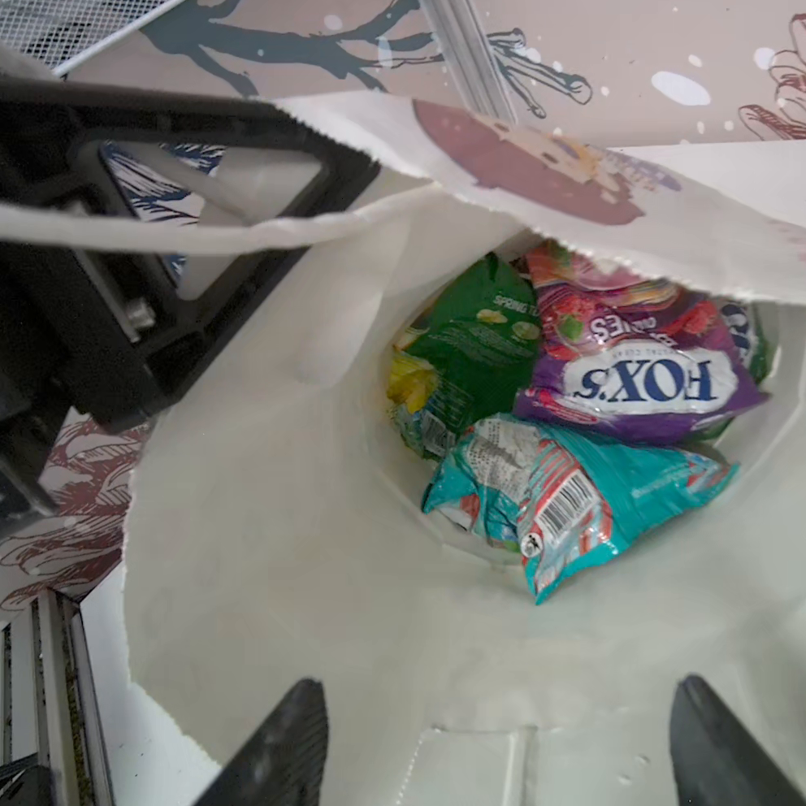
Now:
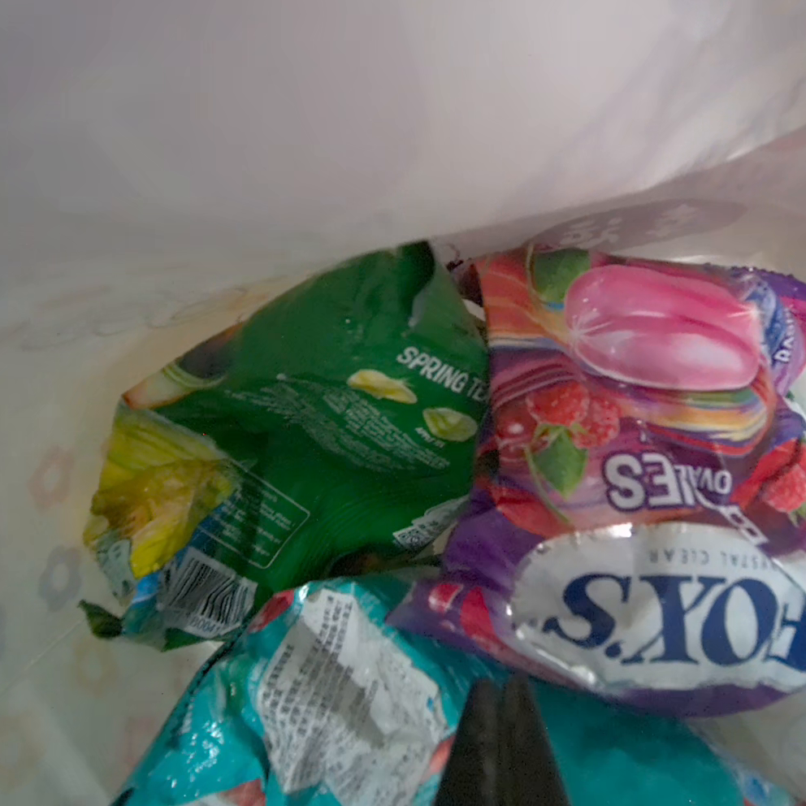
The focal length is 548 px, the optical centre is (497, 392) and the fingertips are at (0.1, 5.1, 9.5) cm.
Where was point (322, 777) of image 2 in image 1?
[500, 486]
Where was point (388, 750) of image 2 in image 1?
[524, 470]
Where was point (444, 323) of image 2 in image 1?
[510, 282]
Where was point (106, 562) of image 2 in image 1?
[396, 417]
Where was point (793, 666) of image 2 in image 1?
[702, 400]
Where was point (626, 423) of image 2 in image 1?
[597, 306]
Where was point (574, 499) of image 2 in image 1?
[579, 342]
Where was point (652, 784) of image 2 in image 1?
[634, 452]
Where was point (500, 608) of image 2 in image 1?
[556, 395]
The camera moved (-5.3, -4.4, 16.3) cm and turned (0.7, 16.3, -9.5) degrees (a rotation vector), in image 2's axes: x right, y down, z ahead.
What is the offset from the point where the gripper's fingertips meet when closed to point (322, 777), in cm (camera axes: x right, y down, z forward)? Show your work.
Same point in image 1: (500, 486)
Lens distortion: small
Without the rotation = (500, 486) rotated by (-0.7, -16.3, 9.5) degrees = (323, 483)
Disparity in y = 483 − 777 = -294 px
Pixels from centre = 483 − 392 = 91 px
Depth = (focal length × move down − pixels from centre × move ahead) ÷ disparity = (548 × (-4.4) − 91 × 16.3) ÷ (-294) = (-2411.2 − 1483.3) ÷ (-294) = -3894.5 ÷ (-294) = 13.2 cm
Right of the camera ≈ -4.2 cm
Down from the camera ≈ 8.7 cm
From the fingertips = (right, down, depth) − fingertips = (-4.2, 8.7, 13.2) − (0.1, 5.1, 9.5) = (-4.3, 3.6, 3.7) cm
Between the fingers? no
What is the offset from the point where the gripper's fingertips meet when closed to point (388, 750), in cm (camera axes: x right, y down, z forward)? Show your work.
Same point in image 1: (524, 470)
Lens distortion: small
Without the rotation = (524, 470) rotated by (-0.7, -16.3, 9.5) degrees = (352, 470)
Disparity in y = 470 − 750 = -280 px
Pixels from centre = 470 − 392 = 78 px
Depth = (focal length × move down − pixels from centre × move ahead) ÷ disparity = (548 × (-4.4) − 78 × 16.3) ÷ (-280) = (-2411.2 − 1271.4) ÷ (-280) = -3682.6 ÷ (-280) = 13.2 cm
Right of the camera ≈ -2.6 cm
Down from the camera ≈ 8.1 cm
From the fingertips = (right, down, depth) − fingertips = (-2.6, 8.1, 13.2) − (0.1, 5.1, 9.5) = (-2.7, 3.0, 3.7) cm
Between the fingers? no
